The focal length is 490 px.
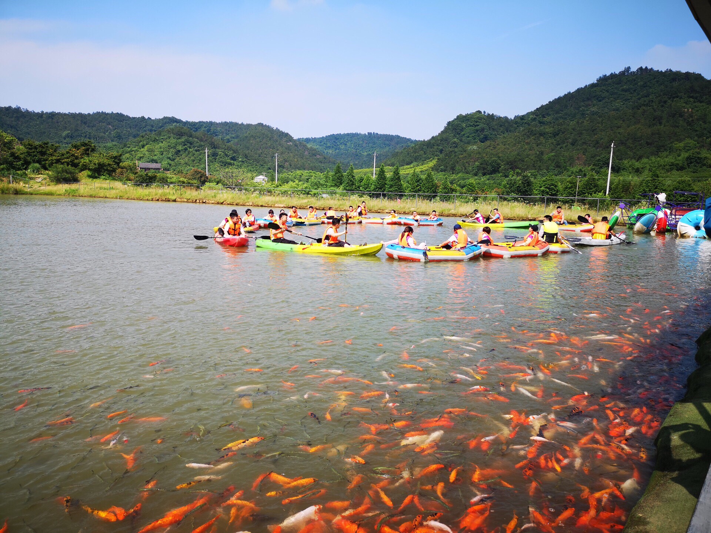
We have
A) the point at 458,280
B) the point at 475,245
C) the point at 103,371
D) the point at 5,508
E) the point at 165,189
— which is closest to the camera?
the point at 5,508

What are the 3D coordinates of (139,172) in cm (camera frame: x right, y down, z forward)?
(-2978, -1297, 6738)

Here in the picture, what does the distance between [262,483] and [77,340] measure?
5296mm

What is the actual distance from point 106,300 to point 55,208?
94.6 feet

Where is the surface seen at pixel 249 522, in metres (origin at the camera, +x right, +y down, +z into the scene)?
(-0.89, 2.15, 4.11)

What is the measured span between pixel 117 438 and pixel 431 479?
3.39 m

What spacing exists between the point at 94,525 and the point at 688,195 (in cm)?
6542

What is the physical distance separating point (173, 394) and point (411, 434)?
3.14 m

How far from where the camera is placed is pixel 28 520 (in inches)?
160

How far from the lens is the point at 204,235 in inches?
842

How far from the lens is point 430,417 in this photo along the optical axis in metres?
5.96

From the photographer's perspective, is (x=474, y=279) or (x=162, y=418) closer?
(x=162, y=418)

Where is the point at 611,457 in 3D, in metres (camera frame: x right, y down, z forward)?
(2.70, 2.02, 5.17)

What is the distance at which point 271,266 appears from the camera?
1609cm

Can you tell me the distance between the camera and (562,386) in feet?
22.9

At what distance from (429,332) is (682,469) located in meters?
5.26

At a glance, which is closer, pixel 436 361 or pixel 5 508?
pixel 5 508

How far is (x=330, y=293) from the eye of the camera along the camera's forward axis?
41.0 feet

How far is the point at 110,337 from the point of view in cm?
845

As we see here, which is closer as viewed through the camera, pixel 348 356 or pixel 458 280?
pixel 348 356

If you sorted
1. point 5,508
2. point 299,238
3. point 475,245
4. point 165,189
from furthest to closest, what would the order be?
point 165,189
point 299,238
point 475,245
point 5,508

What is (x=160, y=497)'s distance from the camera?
4363mm

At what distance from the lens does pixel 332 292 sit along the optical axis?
12.6 m
